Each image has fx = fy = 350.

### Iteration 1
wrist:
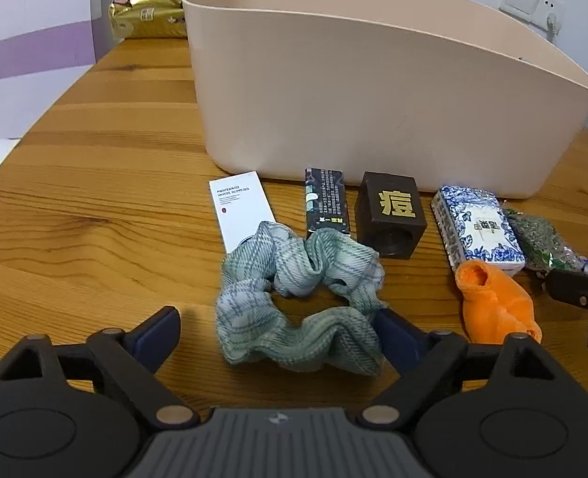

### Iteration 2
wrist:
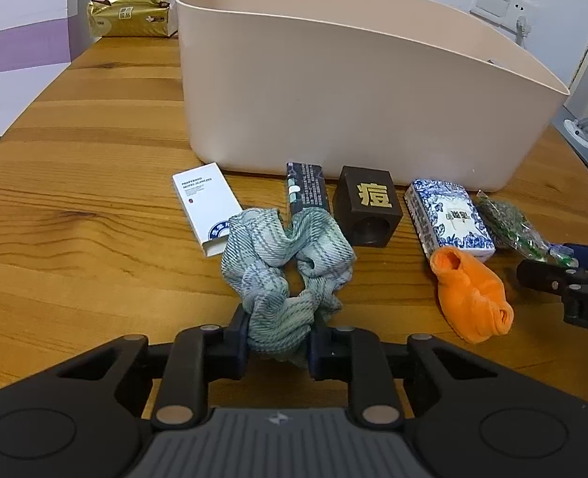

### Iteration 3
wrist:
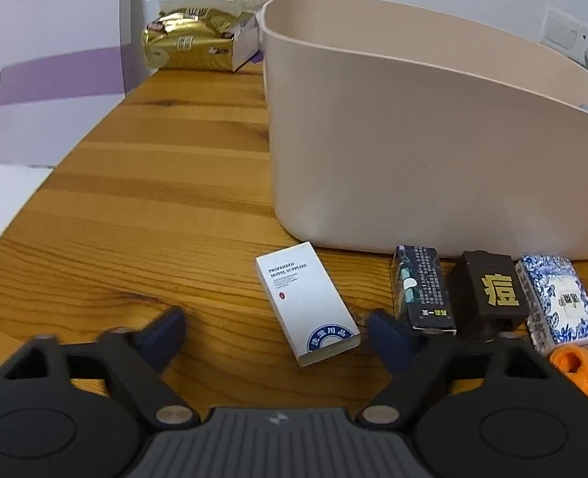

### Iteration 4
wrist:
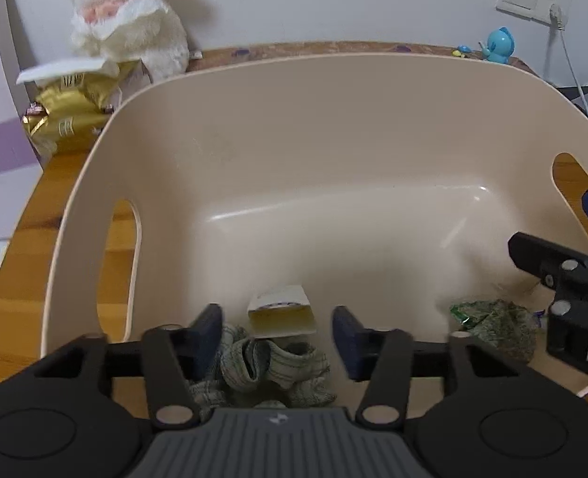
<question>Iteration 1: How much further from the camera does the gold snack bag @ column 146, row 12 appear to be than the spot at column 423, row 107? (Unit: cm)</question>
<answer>20.5cm</answer>
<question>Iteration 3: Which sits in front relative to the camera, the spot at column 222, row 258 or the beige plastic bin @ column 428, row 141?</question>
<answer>the beige plastic bin @ column 428, row 141</answer>
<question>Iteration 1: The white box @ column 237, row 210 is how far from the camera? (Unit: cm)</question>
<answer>19.5cm</answer>
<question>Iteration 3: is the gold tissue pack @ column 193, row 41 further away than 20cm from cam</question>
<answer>yes</answer>
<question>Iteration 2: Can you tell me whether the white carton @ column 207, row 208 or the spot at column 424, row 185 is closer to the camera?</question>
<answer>the white carton @ column 207, row 208</answer>
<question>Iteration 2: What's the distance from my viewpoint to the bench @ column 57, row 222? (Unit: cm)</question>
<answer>19.2cm</answer>
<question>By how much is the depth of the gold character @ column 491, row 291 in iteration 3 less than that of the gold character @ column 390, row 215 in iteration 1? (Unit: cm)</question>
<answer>3.0cm</answer>
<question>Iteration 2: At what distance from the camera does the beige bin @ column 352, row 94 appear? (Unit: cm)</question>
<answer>18.3cm</answer>
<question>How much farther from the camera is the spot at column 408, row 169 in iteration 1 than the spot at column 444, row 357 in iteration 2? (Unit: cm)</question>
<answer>12.4cm</answer>
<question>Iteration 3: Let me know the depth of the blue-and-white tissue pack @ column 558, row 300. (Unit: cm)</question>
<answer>16.0cm</answer>
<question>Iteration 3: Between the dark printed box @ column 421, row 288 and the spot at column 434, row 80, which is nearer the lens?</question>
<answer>the spot at column 434, row 80</answer>
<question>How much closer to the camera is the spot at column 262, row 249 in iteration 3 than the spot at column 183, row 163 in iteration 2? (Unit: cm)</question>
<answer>3.8cm</answer>
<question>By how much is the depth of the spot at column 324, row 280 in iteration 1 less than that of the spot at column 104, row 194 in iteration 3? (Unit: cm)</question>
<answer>7.7cm</answer>
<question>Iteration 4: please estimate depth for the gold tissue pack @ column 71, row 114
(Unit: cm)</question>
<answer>30.4cm</answer>
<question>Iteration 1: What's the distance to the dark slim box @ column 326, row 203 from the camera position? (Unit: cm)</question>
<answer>19.4cm</answer>
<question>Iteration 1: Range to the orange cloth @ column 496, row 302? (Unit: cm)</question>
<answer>16.2cm</answer>
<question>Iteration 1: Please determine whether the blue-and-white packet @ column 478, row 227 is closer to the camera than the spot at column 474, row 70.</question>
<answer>no</answer>
